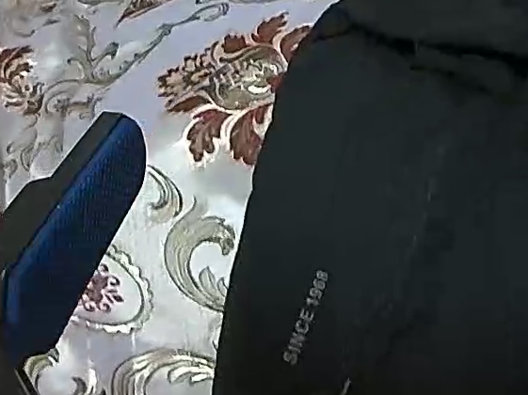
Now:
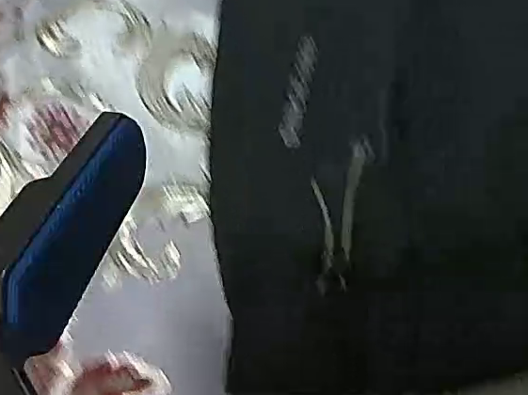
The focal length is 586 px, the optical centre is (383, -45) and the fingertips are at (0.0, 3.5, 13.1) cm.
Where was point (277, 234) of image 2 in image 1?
out of view
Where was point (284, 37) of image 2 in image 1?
[302, 255]
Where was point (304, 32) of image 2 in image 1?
[320, 265]
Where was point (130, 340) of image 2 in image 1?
out of view
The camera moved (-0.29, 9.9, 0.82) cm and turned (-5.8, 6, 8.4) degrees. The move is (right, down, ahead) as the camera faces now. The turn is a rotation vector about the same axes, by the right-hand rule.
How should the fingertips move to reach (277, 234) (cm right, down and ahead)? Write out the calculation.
Match in image 1: out of view, so can't triangulate
Depth by eye ≈ 20.4 cm
Right of the camera ≈ -4.1 cm
Down from the camera ≈ 10.7 cm
From the fingertips = (right, down, depth) − fingertips = (-4.1, 10.7, 20.4) − (0.0, 3.5, 13.1) = (-4.1, 7.2, 7.3) cm
Would the fingertips close on that exact spot? no
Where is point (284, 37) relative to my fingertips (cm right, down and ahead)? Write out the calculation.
Match in image 1: (302, 255)
Lens distortion: too large to triangulate
Depth by eye ≈ 27.4 cm
Right of the camera = (x − centre x) × depth / focal length = (284 − 383) × 27.4 / 586 = -4.6 cm
Down from the camera = (y − centre y) × depth / focal length = (37 − (-45)) × 27.4 / 586 = 3.8 cm
From the fingertips = (right, down, depth) − fingertips = (-4.6, 3.8, 27.4) − (0.0, 3.5, 13.1) = (-4.6, 0.3, 14.3) cm
Would the fingertips close on that exact spot? no
